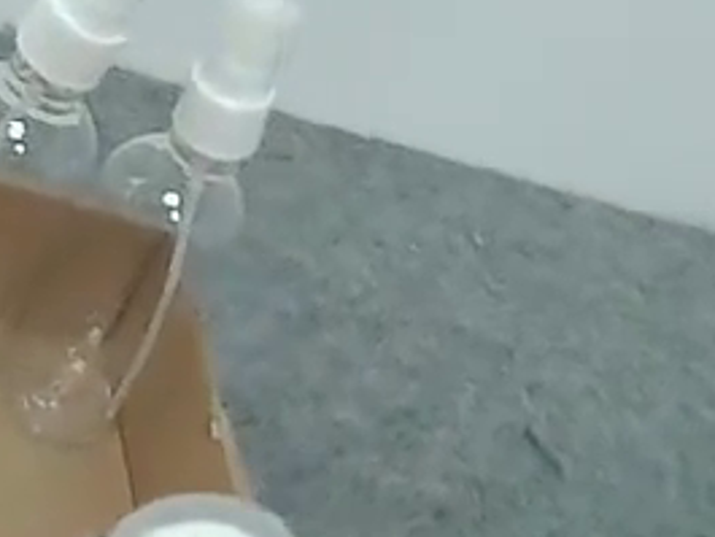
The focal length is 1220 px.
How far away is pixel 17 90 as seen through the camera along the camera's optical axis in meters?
0.316

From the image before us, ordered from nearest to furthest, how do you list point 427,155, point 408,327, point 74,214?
point 74,214
point 408,327
point 427,155

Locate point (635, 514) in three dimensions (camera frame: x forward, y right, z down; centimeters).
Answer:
(50.5, 11.5, 10.2)

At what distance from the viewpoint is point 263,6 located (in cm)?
30.1

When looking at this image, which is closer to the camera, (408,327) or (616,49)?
(408,327)

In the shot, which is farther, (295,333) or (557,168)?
(557,168)

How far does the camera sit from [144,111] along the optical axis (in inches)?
20.46

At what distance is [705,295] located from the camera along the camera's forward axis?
0.714m

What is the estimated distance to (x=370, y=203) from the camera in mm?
573

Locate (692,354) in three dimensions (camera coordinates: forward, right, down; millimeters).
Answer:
(643, 173, 45)

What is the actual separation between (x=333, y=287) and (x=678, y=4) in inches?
11.88

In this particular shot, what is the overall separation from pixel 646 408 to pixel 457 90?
20.4 centimetres

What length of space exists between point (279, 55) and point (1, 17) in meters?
0.270

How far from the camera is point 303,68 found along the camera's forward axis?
2.033ft

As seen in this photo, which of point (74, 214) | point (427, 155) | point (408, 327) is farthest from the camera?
point (427, 155)

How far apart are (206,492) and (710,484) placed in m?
0.302

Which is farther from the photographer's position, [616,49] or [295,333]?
[616,49]

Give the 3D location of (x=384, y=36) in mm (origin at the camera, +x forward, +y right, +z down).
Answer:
(630, 13, -116)

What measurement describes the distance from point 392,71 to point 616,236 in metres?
0.164

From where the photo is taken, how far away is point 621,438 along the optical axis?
21.36 inches

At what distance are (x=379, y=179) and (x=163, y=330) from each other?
238 mm

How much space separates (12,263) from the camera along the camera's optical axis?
379mm

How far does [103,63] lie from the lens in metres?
0.310
